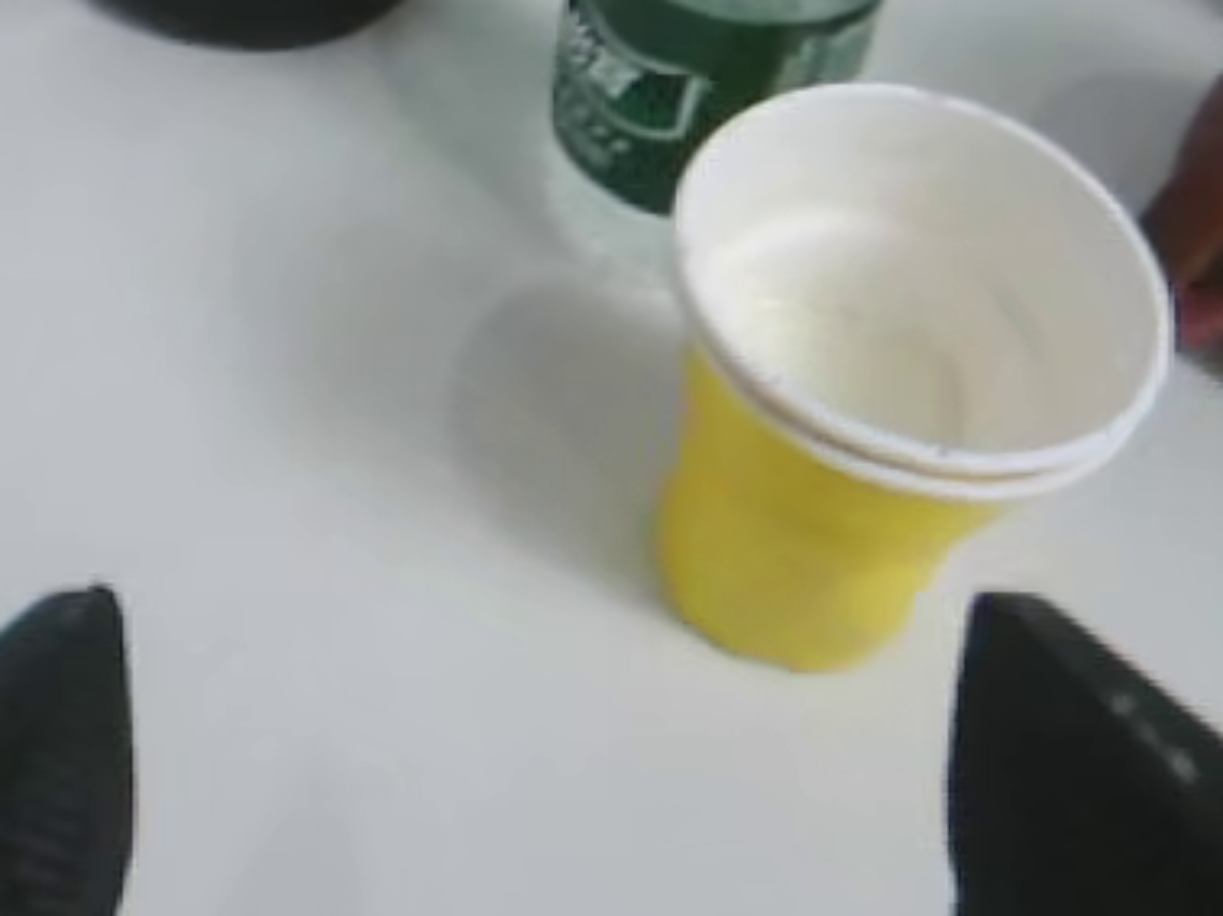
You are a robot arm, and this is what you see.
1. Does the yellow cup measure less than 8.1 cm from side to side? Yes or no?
Yes.
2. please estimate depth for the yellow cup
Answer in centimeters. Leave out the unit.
26.0
